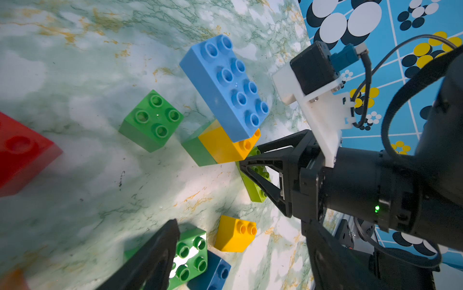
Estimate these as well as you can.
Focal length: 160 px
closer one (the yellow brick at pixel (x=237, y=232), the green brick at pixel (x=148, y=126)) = green brick
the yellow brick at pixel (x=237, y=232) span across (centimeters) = 4.0
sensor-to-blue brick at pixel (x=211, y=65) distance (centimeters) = 9.9
